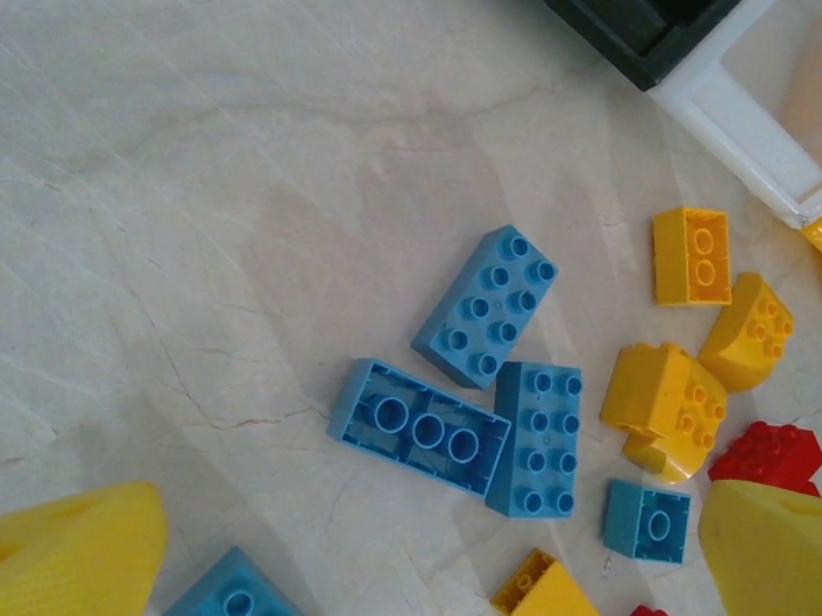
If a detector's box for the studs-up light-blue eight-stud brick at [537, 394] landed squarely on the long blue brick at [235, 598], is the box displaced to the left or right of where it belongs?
left
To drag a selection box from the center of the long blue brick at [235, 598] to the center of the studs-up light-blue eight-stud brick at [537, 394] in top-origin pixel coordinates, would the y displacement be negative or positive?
negative
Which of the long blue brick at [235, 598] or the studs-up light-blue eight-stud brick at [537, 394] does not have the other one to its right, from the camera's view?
the studs-up light-blue eight-stud brick
